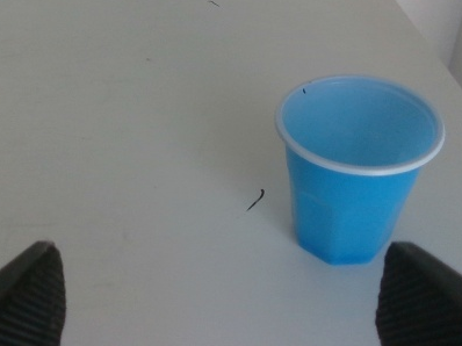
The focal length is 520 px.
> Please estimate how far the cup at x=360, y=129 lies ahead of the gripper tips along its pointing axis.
Close to 15.0 cm.
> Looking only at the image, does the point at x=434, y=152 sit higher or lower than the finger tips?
In the image, the point at x=434, y=152 appears higher than the finger tips.
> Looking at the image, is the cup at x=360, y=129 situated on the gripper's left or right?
Looks like right.
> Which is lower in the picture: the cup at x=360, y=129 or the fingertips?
The fingertips are lower in the picture.
